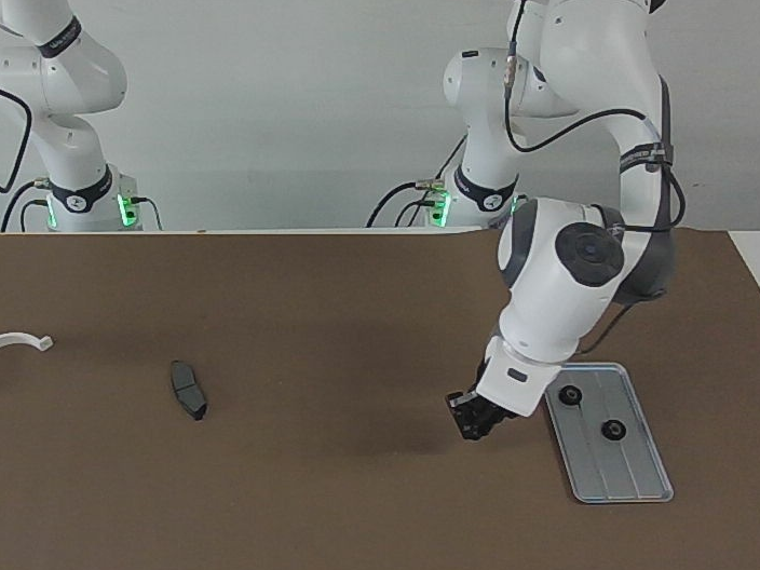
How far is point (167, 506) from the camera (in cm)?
92.2
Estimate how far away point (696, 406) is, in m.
1.039
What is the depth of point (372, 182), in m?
1.954
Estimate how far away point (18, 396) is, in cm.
102.0
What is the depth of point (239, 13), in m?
1.536
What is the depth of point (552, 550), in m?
0.897
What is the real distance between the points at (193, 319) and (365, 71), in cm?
92.7
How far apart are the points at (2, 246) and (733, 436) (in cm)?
125.9
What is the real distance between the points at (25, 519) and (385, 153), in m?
1.409
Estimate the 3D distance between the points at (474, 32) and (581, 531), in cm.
123.5
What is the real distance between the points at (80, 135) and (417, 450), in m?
0.815
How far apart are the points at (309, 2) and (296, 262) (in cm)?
72.1
